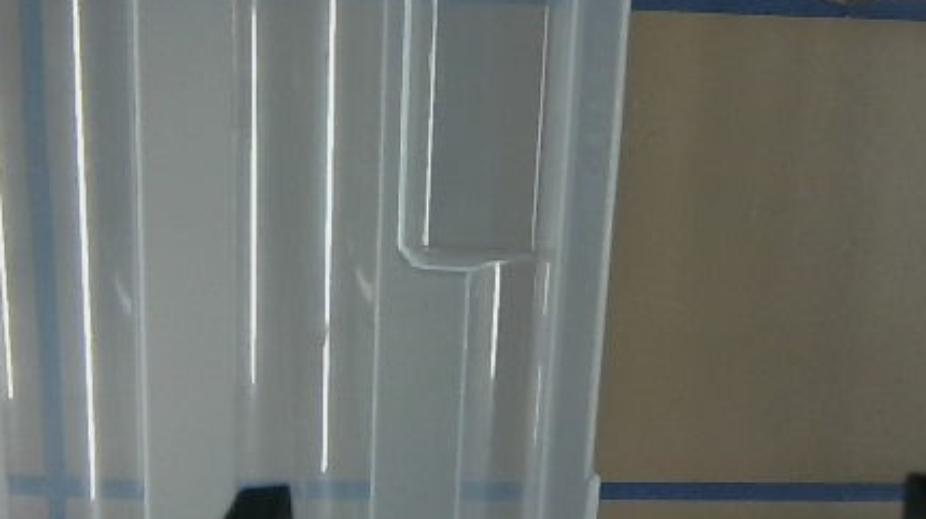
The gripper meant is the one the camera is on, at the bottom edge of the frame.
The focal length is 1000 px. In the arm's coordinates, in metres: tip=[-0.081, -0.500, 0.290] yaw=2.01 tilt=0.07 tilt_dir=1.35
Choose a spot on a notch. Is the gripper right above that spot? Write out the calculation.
Notch: pixel (472, 100)
Spot straight below the gripper: (542, 298)
Gap right in the picture ~ -0.017 m
Gap up in the picture ~ 0.032 m
Picture right, in the arm's axes = (cos(yaw), sin(yaw)) = (cos(2.01), sin(2.01)) = (-0.425, 0.905)
Picture up, in the arm's axes = (-sin(yaw), cos(yaw)) = (-0.905, -0.425)
Move = gap right * picture right + gap up * picture up = -0.017 * (-0.425, 0.905) + 0.032 * (-0.905, -0.425) = (-0.022, -0.029) m
Goal = tip + move = (-0.081, -0.500) + (-0.022, -0.029) = (-0.103, -0.529) m
Distance to move = sqrt((-0.022)**2 + (-0.029)**2) = 0.036 m
Lined up (within 0.02 m)? 0.036 >= 0.02, so no
